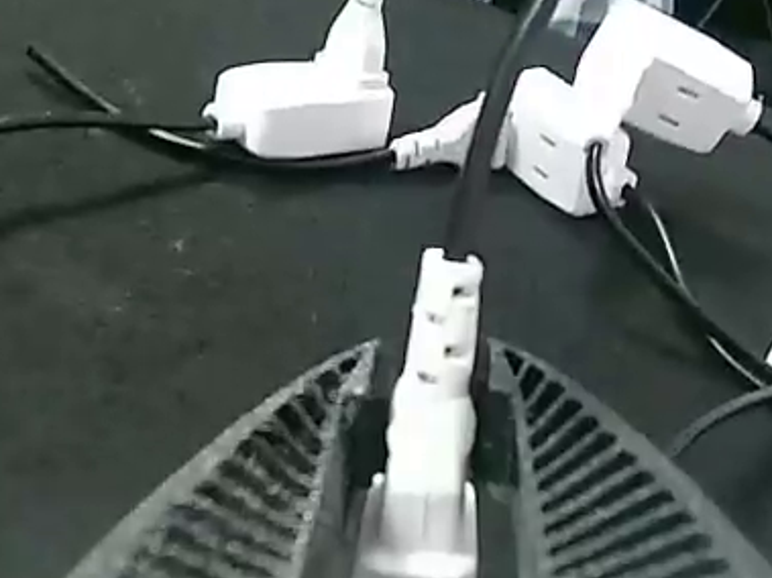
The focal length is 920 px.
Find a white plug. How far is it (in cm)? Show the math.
Position in the image: (656, 76)
Edges: (588, 43), (754, 126)
Size in the image = sqrt((754 - 588)^2 + (126 - 43)^2) = 186 px
True size ≈ 5.5 cm
Distance = focal length * true size / size in the image = 920 * 5.5 / 186 = 27.2 cm
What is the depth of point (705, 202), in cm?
30.1
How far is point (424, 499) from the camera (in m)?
0.12
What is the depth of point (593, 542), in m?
0.09
